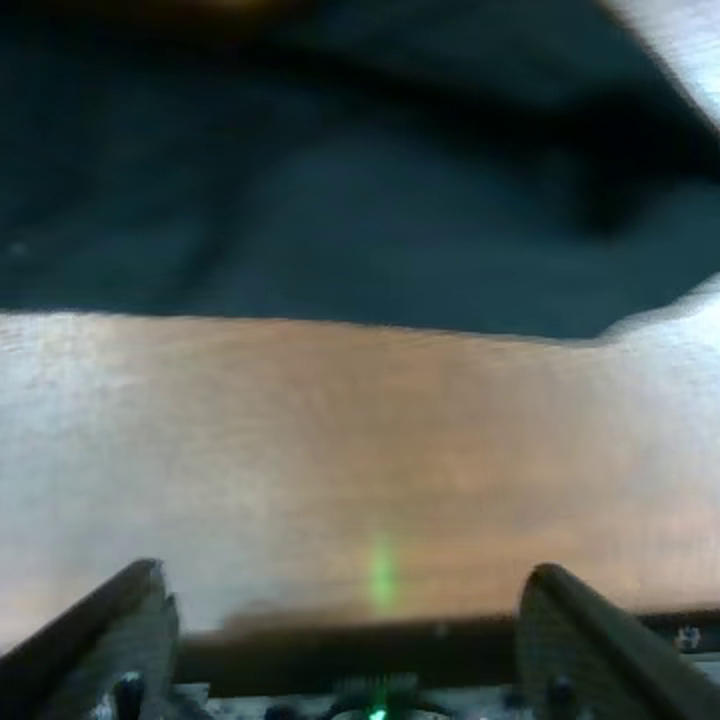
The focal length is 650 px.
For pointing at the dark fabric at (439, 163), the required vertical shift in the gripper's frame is up.
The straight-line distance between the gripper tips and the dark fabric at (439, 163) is 0.087 metres.
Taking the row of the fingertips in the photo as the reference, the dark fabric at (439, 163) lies above it.
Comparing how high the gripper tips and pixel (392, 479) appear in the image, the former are lower.
